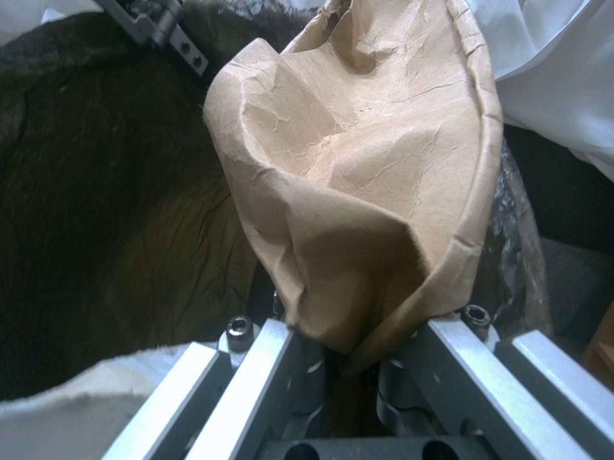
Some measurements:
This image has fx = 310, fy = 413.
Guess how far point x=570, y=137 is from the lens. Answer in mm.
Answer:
About 485 mm
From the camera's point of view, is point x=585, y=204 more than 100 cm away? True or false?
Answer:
False
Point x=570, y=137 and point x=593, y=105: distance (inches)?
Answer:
About 1.6 in
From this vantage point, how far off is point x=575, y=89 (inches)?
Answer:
About 18.2 in
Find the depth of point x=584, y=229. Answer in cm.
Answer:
About 52.7 cm
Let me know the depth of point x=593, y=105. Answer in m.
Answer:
About 0.464 m
